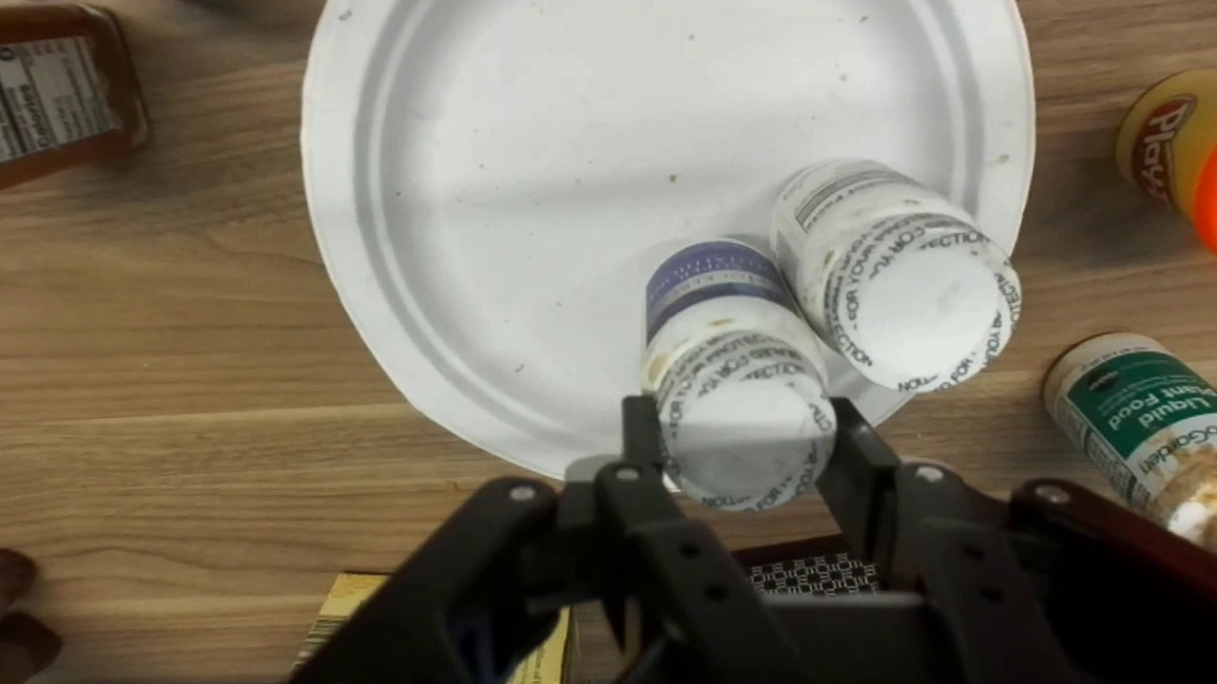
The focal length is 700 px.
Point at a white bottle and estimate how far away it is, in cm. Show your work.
Position in the image: (901, 278)
Endpoints: (829, 345), (951, 203)
Span in the image = √((951 − 829)² + (345 − 203)²) = 187 px
Physical span ≈ 4.2 cm
Depth = focal length × physical span ÷ span in the image = 700 × 4.2 ÷ 187 = 15.7 cm
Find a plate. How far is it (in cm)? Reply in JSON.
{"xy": [547, 136], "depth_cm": 22.4}
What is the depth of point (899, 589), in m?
0.113
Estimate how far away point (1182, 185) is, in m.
0.183
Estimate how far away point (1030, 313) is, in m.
0.244
